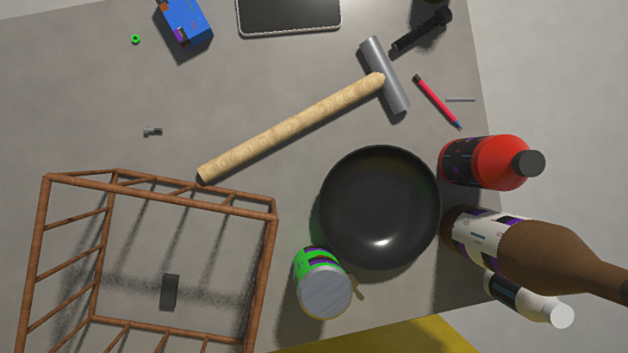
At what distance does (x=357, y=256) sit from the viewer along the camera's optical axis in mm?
572

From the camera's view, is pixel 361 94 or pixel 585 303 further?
pixel 585 303

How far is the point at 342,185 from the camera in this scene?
58.0cm

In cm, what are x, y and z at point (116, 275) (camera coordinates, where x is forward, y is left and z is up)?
(55.7, 28.3, -14.3)

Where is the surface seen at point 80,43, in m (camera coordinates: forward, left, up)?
(0.537, 0.321, 0.183)

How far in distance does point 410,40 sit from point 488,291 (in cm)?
38.5

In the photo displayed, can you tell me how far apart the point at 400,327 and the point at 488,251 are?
59.1 centimetres

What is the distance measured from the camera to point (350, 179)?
583 millimetres

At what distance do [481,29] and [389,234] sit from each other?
0.951 metres

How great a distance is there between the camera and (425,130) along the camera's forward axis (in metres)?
0.599

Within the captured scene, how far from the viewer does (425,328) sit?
3.174 ft

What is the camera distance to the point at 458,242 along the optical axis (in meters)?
0.550

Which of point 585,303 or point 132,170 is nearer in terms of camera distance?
point 132,170

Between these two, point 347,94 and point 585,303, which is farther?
point 585,303

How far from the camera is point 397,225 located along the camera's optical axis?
1.957 feet

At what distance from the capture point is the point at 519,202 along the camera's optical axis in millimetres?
1311

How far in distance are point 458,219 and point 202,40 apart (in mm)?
433
